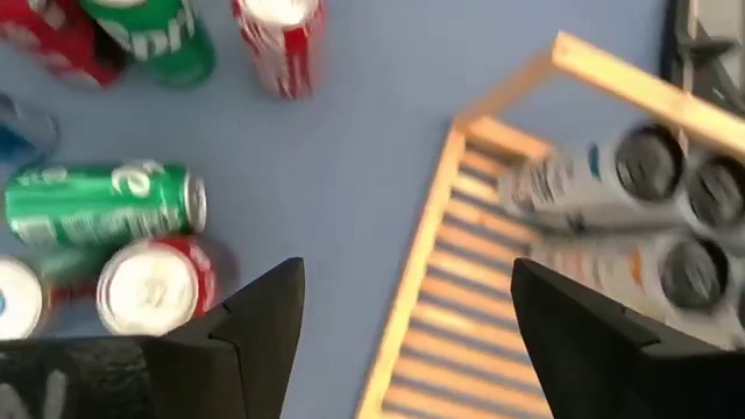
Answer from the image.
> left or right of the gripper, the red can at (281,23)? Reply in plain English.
The red can at (281,23) is positioned to the gripper's left.
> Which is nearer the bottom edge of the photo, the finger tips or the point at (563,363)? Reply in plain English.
The point at (563,363) is nearer the bottom of the photo than the finger tips.
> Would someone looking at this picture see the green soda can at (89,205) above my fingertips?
Yes.
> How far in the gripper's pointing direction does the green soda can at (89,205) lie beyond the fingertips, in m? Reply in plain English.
Looking down the gripper's axis, the fingertips are behind the green soda can at (89,205) by 0.145 meters.
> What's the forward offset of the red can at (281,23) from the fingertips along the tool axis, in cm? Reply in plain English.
Counting only the direction the gripper points, the red can at (281,23) is ahead of the jaw tips by 17.3 centimeters.
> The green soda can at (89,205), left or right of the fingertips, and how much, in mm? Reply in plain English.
In the left-right direction, the green soda can at (89,205) is displaced from the claw by 206 millimeters left.
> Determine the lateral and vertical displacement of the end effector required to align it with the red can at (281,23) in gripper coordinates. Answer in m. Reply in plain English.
The sideways and vertical offset from the gripper's axis to the red can at (281,23) is 0.071 meters left and 0.084 meters up.
